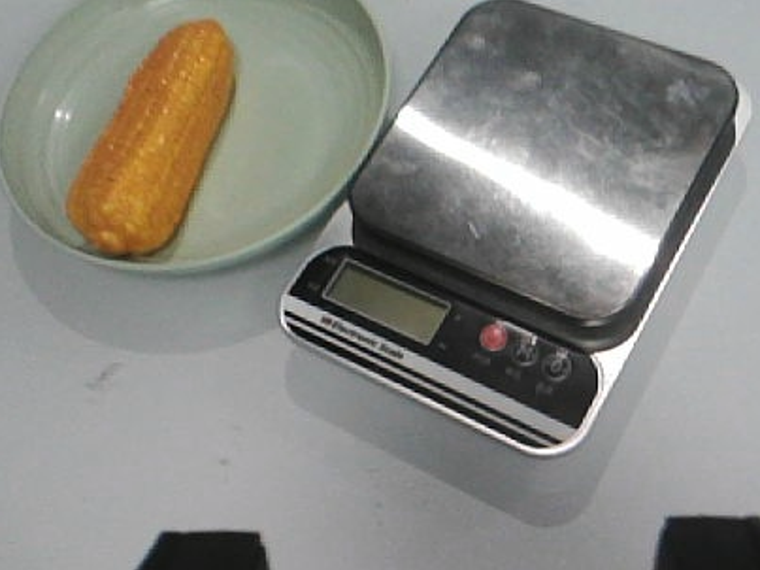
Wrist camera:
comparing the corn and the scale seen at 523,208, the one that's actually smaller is the corn.
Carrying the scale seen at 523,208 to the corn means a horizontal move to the left in the frame.
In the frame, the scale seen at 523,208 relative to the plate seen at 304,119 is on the right.
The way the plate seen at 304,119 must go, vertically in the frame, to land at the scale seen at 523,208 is down.
